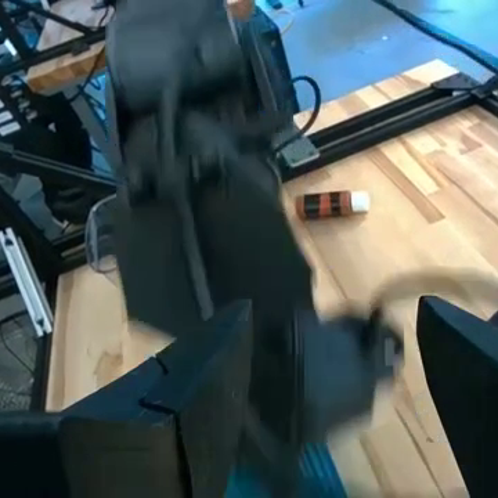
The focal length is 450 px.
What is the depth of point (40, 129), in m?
1.617
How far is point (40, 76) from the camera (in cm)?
143.5
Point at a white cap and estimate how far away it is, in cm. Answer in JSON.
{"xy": [357, 195], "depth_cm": 63.0}
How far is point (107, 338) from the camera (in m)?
0.574
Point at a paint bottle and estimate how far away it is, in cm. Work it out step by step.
Location: (327, 205)
Endpoints: (296, 208), (369, 201)
Size in the image = √((369 - 296)² + (208 - 201)²) = 73 px
Real size ≈ 10.3 cm
Depth = focal length × real size / size in the image = 450 × 10.3 / 73 = 63.5 cm
